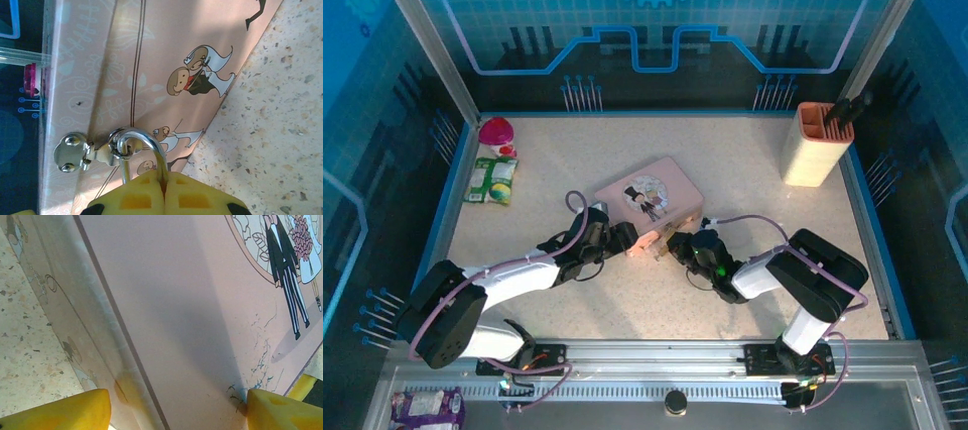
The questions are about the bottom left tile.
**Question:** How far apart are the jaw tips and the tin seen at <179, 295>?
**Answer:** 1.8in

